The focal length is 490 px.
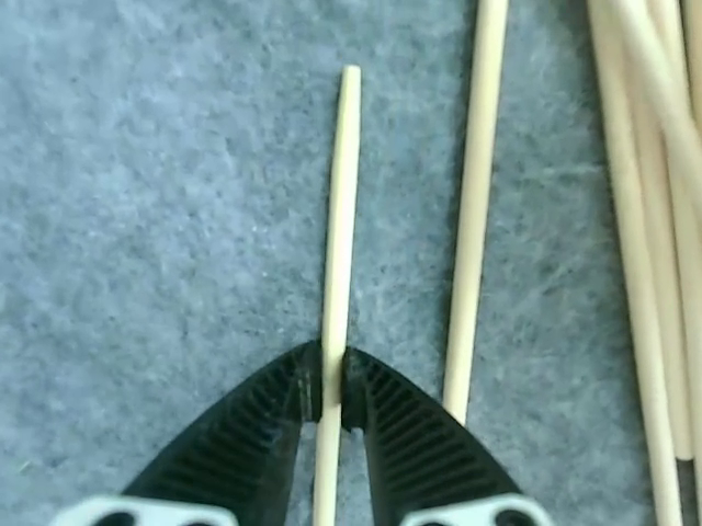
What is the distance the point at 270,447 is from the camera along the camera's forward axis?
8.8cm

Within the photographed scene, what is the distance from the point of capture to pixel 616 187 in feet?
0.35

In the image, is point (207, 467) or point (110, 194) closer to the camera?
point (207, 467)

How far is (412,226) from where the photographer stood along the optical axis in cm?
11.2

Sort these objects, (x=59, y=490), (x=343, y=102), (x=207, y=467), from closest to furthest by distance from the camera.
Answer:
(x=207, y=467) → (x=343, y=102) → (x=59, y=490)

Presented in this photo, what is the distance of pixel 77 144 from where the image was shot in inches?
4.15

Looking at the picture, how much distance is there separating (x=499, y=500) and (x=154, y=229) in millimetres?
87

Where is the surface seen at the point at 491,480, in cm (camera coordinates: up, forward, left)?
(-3.6, 8.3, -2.1)

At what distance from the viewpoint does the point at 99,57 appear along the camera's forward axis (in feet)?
0.33

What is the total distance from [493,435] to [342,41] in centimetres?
9.9

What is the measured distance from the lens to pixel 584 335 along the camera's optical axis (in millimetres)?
119

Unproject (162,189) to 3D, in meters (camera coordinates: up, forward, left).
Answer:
(0.016, 0.108, 0.044)

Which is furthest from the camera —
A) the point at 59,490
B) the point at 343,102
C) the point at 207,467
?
the point at 59,490

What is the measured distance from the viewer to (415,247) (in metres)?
0.11

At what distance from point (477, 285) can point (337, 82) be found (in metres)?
0.05

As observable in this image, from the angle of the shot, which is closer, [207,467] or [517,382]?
[207,467]

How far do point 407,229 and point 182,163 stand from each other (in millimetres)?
51

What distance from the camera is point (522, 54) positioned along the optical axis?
0.10 m

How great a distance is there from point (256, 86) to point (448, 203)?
4.8cm

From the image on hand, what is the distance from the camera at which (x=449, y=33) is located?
0.336ft

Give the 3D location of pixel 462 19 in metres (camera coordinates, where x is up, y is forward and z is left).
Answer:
(0.050, 0.102, -0.020)

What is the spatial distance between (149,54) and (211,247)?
0.04 meters
